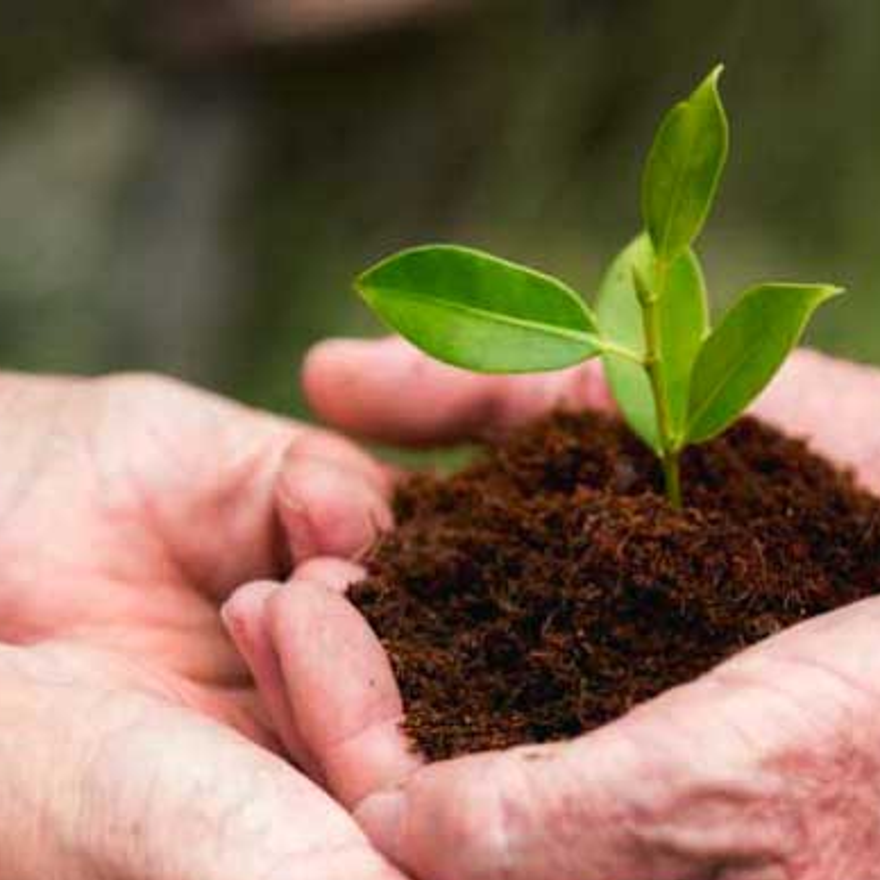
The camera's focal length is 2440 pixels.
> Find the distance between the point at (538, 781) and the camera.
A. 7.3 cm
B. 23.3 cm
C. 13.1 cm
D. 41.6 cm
D
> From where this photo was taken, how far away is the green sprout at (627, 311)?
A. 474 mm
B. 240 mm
A
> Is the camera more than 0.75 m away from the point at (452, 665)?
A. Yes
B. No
B
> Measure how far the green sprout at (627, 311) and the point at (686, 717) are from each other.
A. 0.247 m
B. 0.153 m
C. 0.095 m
C
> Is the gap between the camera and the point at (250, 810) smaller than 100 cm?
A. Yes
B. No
A
